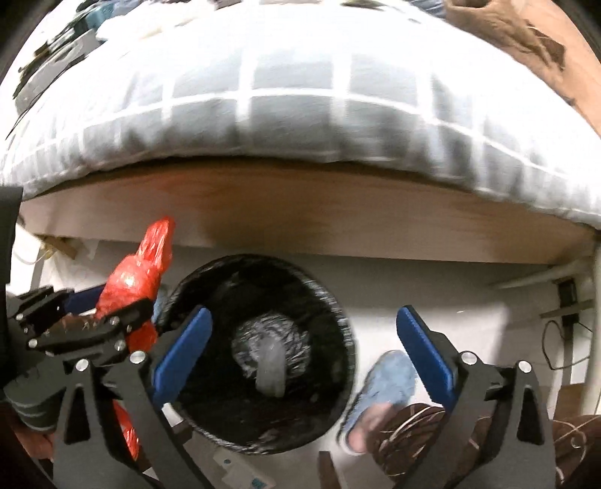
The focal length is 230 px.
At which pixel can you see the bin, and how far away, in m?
(263,433), 0.227 m

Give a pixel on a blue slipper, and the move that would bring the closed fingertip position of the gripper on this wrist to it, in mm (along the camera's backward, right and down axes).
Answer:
(379, 388), offset (-275, 155, 265)

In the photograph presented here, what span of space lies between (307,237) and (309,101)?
18.0 cm

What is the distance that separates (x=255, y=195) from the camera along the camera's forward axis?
0.639 ft

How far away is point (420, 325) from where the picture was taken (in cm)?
8.9

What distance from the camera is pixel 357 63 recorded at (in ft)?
0.299

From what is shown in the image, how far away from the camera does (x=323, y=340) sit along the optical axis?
324mm

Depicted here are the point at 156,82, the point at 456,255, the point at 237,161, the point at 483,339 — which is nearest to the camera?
the point at 156,82

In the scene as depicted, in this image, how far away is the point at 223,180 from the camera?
6.95 inches

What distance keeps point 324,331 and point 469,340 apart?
47.9 centimetres

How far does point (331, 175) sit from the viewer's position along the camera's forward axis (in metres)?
0.167

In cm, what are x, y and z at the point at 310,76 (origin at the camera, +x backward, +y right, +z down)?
(-9.4, 0.2, -8.5)

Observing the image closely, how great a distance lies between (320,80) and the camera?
0.095 metres

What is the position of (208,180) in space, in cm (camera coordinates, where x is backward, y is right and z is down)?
(-17.7, -8.2, -5.4)

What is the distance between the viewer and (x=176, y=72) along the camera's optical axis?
92mm

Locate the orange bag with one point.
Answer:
(132, 282)

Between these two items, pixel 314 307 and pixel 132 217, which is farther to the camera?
pixel 314 307

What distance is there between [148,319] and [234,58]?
0.182m

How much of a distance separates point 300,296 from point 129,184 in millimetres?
267

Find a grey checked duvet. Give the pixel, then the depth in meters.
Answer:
[301, 94], 0.099 meters

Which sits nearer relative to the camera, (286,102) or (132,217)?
(286,102)

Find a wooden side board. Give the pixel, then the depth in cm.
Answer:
[301, 211], 21.7 cm
